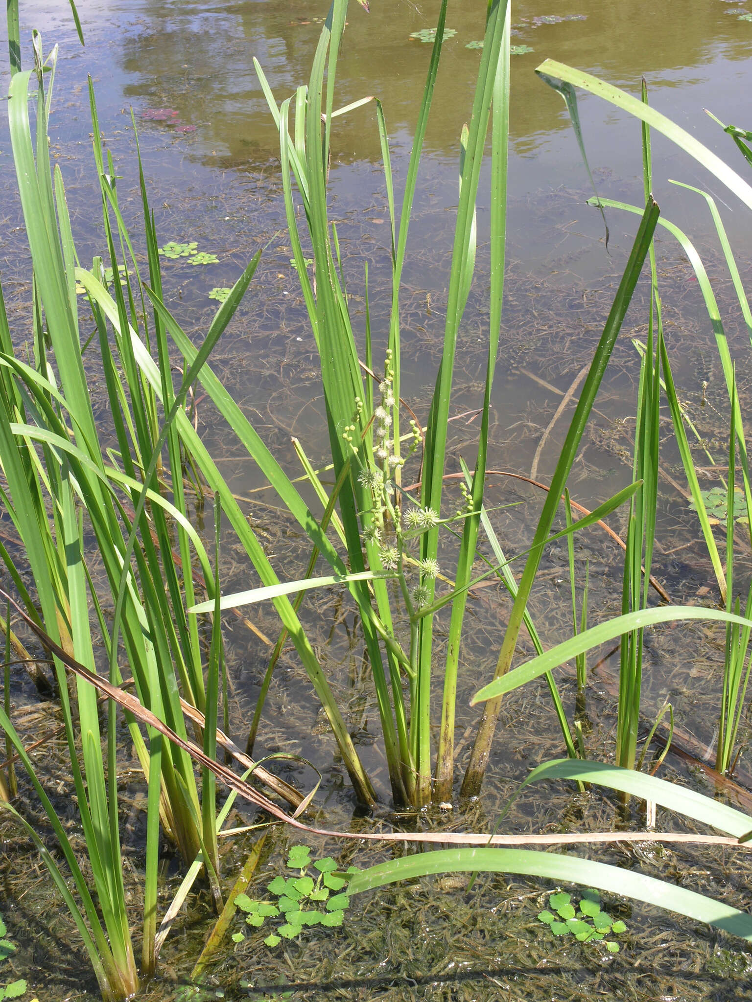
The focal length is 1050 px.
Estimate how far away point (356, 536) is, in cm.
105.6
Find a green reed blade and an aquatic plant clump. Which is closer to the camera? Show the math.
Green reed blade: pixel (558, 483), depth ≈ 95.0 cm
Aquatic plant clump: pixel (300, 898), depth ≈ 112.5 cm
Compare the depths: 95.0 < 112.5
Closer: green reed blade
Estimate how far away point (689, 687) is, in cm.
136.2
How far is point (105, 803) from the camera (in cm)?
94.6
